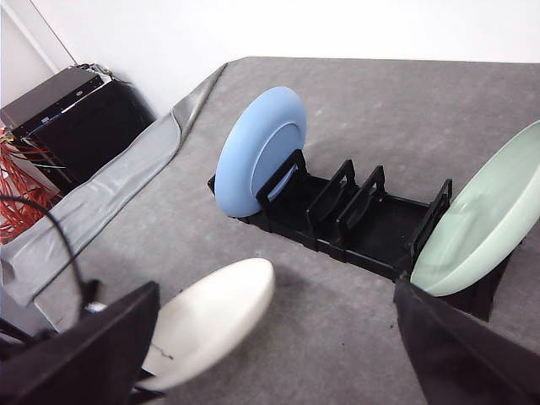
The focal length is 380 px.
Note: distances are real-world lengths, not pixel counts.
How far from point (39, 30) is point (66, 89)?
1.973 feet

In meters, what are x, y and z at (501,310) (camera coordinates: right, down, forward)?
(0.230, 0.112, 0.394)

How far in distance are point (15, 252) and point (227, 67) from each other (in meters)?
0.708

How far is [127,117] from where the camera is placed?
5.993 ft

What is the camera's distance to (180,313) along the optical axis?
0.476m

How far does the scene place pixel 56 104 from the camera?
5.158 feet

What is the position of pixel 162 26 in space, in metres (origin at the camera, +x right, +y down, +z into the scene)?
(-0.382, -0.582, 1.276)

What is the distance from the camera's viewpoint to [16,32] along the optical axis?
196.9 cm

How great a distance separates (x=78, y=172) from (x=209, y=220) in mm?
1337

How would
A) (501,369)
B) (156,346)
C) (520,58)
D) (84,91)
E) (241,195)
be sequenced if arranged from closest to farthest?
(501,369), (156,346), (241,195), (520,58), (84,91)

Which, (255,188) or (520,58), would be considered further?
(520,58)

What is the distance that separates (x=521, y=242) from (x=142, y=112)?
5.946 feet

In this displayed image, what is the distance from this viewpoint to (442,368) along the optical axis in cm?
9.5

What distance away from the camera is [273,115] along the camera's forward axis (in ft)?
1.582

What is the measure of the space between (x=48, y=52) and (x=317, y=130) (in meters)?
1.979

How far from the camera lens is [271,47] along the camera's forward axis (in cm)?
102.9

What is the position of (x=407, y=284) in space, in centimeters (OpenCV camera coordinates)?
(4.0, 2.6, 11.9)

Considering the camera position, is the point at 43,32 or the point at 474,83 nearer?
the point at 474,83

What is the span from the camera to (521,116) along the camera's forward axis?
573 mm

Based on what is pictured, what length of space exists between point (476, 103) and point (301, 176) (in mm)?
310

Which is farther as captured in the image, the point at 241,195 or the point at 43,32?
the point at 43,32

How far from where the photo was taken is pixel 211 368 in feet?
1.503

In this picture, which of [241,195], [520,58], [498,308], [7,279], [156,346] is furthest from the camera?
[7,279]
